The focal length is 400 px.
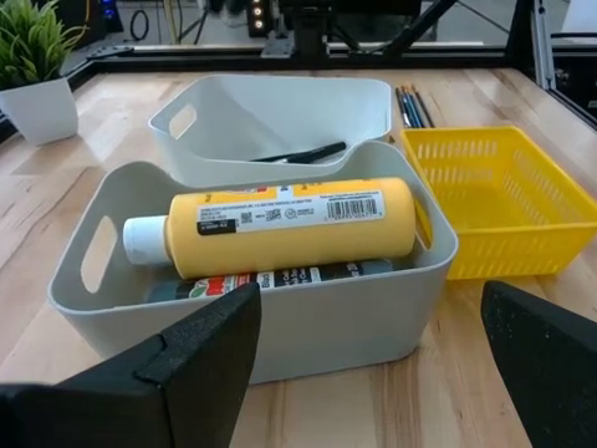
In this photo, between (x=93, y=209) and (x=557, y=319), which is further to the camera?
(x=93, y=209)

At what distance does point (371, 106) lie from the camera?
0.399m

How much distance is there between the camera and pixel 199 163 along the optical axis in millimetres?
337

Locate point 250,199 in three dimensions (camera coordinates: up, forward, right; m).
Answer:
(0.013, 0.229, -0.026)

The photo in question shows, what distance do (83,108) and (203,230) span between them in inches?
18.64

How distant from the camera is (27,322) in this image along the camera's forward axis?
0.282m

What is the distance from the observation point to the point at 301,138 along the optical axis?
17.51 inches

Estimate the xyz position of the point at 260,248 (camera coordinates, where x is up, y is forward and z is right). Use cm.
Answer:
(-1.3, 22.6, -2.0)

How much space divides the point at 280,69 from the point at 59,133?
14.25 inches

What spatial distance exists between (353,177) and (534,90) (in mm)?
466

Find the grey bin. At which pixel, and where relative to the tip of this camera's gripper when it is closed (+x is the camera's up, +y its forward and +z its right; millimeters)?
[122, 266], offset (-5, 140, -124)

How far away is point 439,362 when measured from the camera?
23.3 centimetres

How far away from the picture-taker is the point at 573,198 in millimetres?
272

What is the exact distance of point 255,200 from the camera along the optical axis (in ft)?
0.750

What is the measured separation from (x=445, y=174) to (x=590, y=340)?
0.330 metres

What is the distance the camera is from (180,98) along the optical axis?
15.16 inches

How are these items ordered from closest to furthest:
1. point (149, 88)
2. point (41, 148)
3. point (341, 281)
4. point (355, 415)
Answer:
point (341, 281) < point (355, 415) < point (41, 148) < point (149, 88)

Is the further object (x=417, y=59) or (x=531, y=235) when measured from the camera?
(x=417, y=59)
